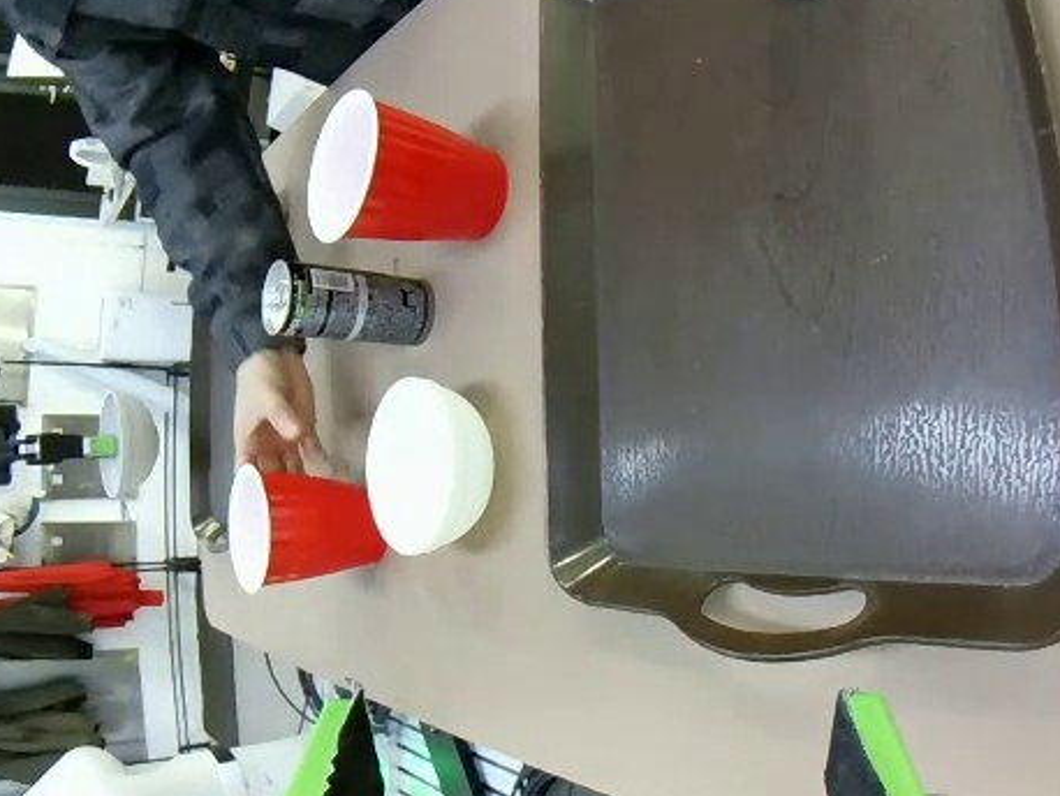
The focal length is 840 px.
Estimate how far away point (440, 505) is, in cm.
49.6
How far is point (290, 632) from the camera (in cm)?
83.2
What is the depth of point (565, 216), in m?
0.46
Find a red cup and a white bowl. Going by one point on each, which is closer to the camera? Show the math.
Red cup: pixel (392, 177), depth ~ 46.0 cm
White bowl: pixel (429, 454), depth ~ 52.1 cm
Compare the depths: 46.0 < 52.1
Closer to the camera: red cup
